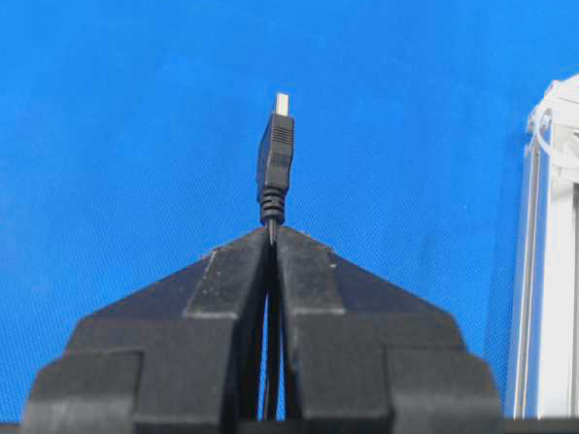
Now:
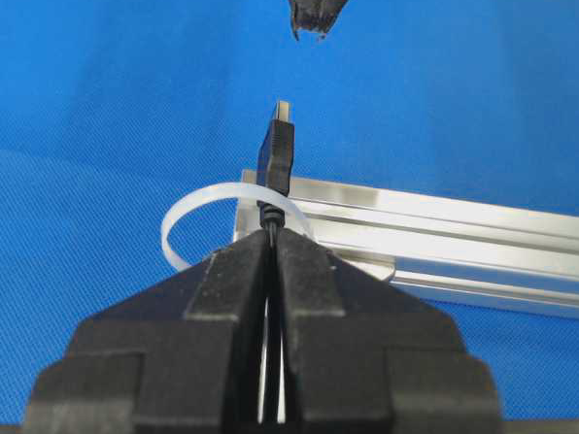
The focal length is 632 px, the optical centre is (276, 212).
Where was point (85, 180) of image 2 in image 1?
[412, 77]
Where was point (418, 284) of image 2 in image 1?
out of view
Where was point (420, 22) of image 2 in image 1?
out of view
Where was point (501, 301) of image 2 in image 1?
out of view
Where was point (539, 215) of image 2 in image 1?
out of view
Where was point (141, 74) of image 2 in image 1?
[446, 3]
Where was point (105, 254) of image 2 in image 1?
[432, 132]
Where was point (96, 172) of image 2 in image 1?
[420, 73]
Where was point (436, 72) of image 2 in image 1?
out of view
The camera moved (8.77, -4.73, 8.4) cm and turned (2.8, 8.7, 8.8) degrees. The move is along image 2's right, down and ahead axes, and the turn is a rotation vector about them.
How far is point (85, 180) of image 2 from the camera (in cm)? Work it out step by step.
Same point in image 1: (412, 77)
Lens distortion: small
Without the rotation = (412, 77) rotated by (-2.8, -8.7, -8.8) degrees = (294, 100)
Shift in x = 294 - 85 = 209 px
Pixels from centre = 294 - 276 = 18 px
Depth = (focal length * move right - pixels from centre * move ahead) / shift = (632 * 8.77 - 18 * 8.4) / 209 = (5542.64 - 151.2) / 209 = 5391.44 / 209 = 25.8 cm
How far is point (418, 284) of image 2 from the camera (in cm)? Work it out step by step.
Same point in image 1: out of view, so can't triangulate
Depth by eye: about 23.1 cm
